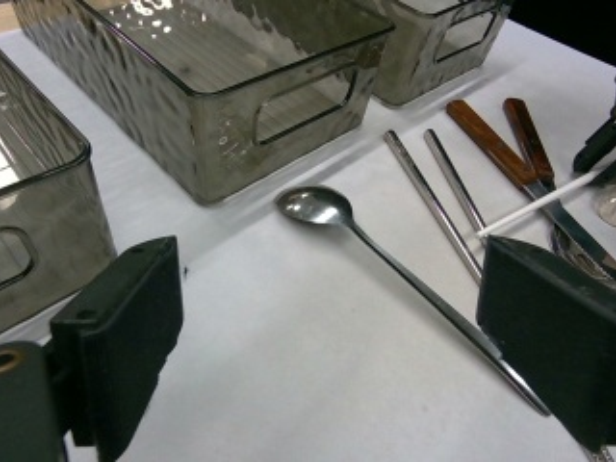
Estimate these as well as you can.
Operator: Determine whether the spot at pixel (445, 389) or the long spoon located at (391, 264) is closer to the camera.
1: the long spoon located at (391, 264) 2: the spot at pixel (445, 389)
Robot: 2: the spot at pixel (445, 389)
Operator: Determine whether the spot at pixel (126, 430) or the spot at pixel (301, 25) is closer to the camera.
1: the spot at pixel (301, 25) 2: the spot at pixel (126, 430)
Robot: 2: the spot at pixel (126, 430)
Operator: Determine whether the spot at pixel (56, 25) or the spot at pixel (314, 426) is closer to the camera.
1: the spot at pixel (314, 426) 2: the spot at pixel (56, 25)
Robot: 1: the spot at pixel (314, 426)
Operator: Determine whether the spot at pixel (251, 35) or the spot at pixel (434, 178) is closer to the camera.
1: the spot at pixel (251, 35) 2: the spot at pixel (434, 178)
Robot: 2: the spot at pixel (434, 178)
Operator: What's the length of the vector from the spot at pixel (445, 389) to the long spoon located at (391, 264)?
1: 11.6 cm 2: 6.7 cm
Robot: 2: 6.7 cm
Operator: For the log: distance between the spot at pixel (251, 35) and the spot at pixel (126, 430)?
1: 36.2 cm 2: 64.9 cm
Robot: 1: 36.2 cm
